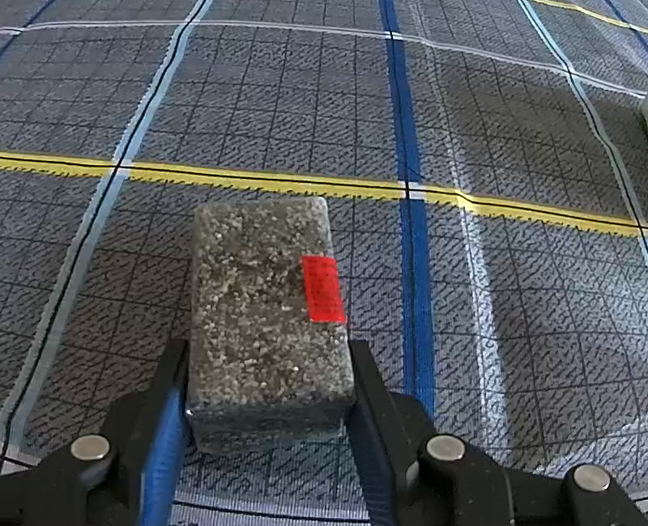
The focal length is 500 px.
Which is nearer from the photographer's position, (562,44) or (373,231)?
(373,231)

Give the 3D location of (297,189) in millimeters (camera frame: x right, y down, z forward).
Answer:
(-9, -25, 168)

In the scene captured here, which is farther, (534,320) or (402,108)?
(402,108)

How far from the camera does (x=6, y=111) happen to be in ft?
0.59

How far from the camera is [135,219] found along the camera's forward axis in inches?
6.05

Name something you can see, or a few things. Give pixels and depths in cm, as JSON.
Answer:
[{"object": "blue plaid cloth", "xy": [354, 68], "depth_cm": 21.5}]

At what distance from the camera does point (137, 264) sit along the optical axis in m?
0.14

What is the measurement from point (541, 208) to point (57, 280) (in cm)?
17.0

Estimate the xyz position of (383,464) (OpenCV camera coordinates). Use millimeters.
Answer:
(11, 34, 78)

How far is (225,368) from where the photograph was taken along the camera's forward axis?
10.0 cm

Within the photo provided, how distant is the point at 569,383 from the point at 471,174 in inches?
3.40

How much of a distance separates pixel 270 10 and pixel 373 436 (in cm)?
23.4

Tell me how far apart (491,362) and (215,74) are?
0.527 ft

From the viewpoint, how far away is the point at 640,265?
0.535 ft

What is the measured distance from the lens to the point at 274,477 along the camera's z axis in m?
0.11

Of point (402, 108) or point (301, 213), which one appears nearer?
point (301, 213)

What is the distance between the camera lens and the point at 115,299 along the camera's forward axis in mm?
136

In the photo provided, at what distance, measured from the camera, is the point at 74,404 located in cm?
11.6
